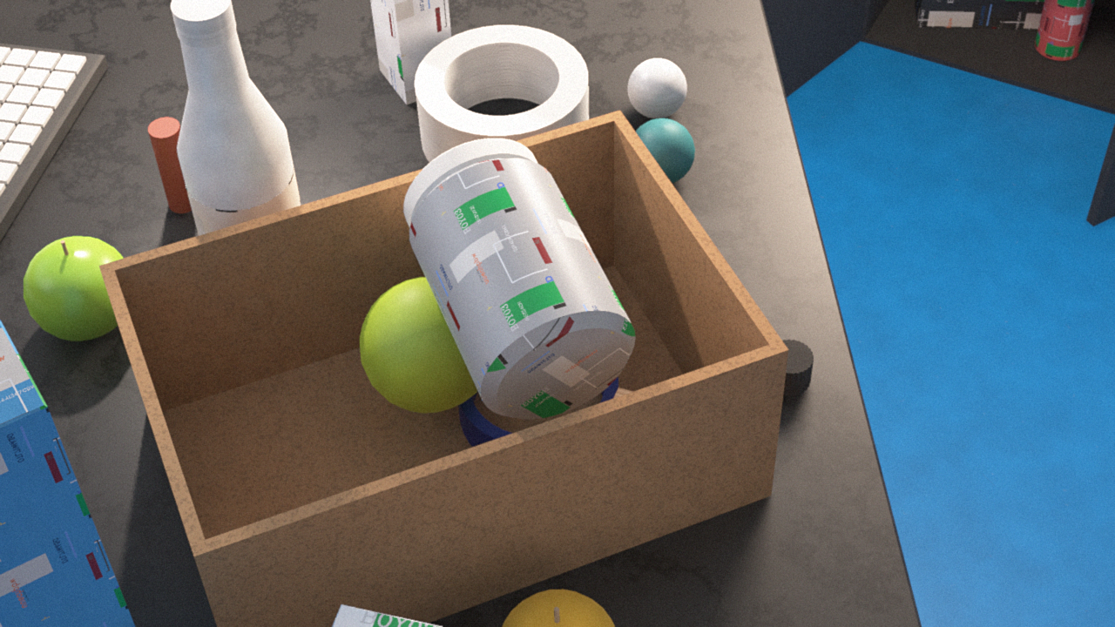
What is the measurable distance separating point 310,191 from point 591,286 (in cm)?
33.5

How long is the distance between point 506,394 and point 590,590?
0.418ft

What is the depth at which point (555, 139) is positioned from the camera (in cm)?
91.6

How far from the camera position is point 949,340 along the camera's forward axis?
201.7 cm

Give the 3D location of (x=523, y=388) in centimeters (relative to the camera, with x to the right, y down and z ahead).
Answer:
(-1.7, 3.7, 79.7)

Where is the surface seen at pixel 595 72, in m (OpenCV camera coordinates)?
(0.027, -0.169, 1.143)

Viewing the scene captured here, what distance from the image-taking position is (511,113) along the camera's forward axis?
3.660ft

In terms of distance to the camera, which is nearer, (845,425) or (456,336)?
(456,336)

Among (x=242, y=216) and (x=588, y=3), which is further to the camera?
(x=588, y=3)

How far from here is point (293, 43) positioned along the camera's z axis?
1175 mm

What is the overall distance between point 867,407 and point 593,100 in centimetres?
93.1

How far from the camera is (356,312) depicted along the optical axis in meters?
0.947

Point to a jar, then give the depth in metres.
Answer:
(516,280), 0.785 metres

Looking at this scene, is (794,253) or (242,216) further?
(794,253)

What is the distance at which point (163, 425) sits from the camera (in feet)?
2.563

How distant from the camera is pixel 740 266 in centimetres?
101.1

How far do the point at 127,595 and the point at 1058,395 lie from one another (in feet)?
4.498

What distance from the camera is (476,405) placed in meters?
0.937
